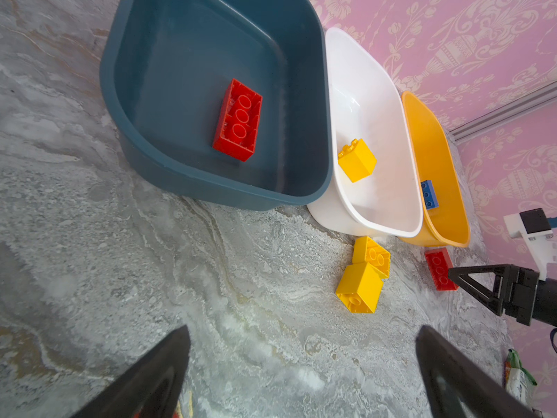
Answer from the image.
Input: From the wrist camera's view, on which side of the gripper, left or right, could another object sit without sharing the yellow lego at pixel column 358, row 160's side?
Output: Left.
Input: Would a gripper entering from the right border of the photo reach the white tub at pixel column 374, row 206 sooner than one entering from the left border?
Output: Yes.
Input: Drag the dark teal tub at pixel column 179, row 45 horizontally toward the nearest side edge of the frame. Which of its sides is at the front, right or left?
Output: Left.
